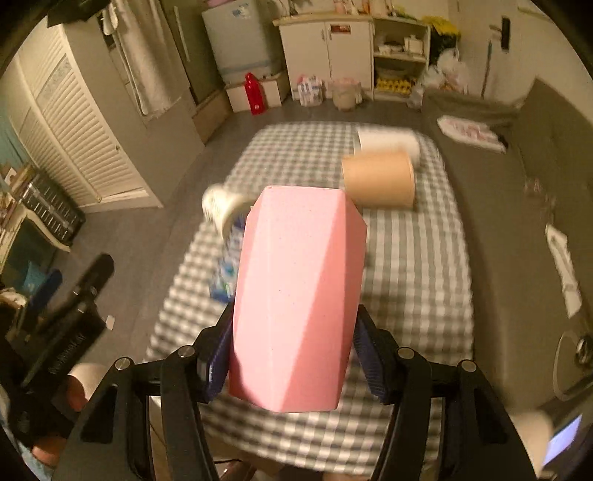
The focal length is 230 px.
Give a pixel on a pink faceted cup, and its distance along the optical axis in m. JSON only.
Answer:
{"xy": [297, 292], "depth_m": 0.086}

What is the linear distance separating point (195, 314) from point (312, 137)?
0.392 m

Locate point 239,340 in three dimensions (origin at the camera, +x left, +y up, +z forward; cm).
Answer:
(2.4, -3.9, 8.8)

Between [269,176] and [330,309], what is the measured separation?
0.332 meters

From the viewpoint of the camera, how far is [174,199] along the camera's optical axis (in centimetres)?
120.4

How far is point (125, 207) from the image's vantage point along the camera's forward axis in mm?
1257

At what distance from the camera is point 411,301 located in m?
0.229

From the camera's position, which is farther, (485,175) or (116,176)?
(116,176)

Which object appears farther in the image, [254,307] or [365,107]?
[365,107]

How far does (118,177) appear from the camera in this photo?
3.410 feet

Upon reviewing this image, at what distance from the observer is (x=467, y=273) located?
23.2 cm

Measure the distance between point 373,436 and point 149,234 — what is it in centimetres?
131.3

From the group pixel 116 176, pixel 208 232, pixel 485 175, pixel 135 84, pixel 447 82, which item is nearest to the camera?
pixel 208 232

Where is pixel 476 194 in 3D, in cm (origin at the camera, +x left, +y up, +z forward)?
(-57.3, 17.3, 54.9)

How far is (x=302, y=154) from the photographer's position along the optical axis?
404mm

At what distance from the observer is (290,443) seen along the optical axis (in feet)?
0.543

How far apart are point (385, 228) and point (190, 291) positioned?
0.272m

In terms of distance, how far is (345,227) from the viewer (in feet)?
0.303

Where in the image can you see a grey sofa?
(526, 207)

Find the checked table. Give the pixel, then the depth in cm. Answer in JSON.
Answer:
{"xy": [415, 266], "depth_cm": 25.1}
